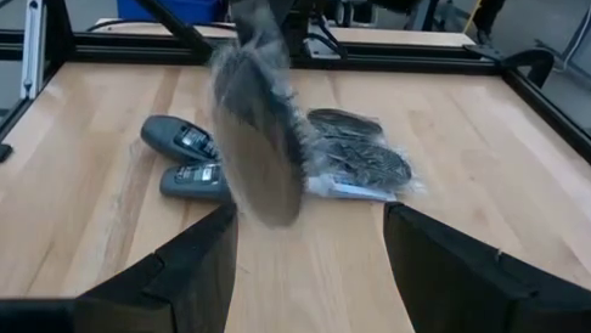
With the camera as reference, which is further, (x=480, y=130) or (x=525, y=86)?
(x=525, y=86)

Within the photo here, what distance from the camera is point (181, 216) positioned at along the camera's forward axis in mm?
382

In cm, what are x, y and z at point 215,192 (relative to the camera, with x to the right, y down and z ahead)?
(-7.7, 2.5, 37.7)

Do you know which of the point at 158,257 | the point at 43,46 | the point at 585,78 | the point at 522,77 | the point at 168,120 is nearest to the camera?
the point at 158,257

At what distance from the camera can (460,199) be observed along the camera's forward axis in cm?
44.1

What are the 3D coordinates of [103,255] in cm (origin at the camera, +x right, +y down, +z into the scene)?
(-16.8, 7.8, 33.9)

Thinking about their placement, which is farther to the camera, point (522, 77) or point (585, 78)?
point (585, 78)

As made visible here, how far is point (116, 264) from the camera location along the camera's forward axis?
335 millimetres

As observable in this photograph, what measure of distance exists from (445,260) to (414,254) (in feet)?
0.044

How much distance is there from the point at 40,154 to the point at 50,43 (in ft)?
0.770

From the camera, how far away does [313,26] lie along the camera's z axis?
674mm

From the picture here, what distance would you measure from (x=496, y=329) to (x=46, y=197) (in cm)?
42.5

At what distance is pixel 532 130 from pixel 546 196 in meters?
0.142

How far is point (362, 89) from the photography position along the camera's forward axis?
0.611 meters

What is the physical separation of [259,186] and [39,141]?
41.3cm

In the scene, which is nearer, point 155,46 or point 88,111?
point 88,111

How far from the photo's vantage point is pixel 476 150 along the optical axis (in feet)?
1.693

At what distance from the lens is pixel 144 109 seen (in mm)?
515

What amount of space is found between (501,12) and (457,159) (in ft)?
12.047

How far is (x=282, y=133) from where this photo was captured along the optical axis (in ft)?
0.450

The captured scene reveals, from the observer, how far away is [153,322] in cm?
5.1

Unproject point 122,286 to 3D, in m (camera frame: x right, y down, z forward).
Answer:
(-0.027, 0.019, 0.061)

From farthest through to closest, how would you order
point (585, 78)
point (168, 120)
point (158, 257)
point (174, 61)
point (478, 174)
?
point (585, 78) → point (174, 61) → point (478, 174) → point (168, 120) → point (158, 257)
